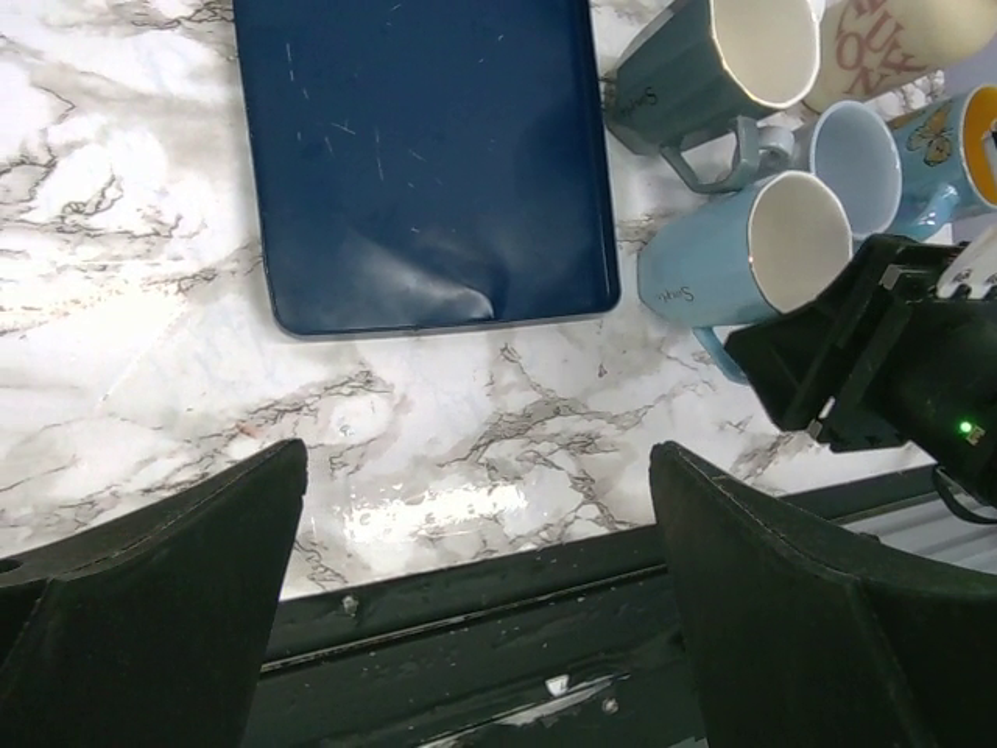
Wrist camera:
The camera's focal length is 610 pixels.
<question>If the blue butterfly mug near (x=946, y=147) and the light blue mug near (x=742, y=261) swapped places, would the blue butterfly mug near (x=946, y=147) end up farther right in the picture?
A. no B. yes</question>
<answer>A</answer>
<question>To tow the light blue mug near (x=742, y=261) toward the nearer side edge of the picture, do you pull it left?
A. yes B. no</question>
<answer>B</answer>
